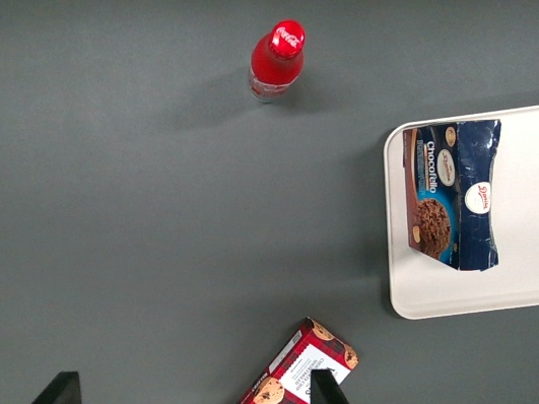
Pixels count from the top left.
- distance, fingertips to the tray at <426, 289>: 17.5 in
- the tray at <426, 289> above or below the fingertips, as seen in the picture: above
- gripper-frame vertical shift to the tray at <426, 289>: 2.5 in down
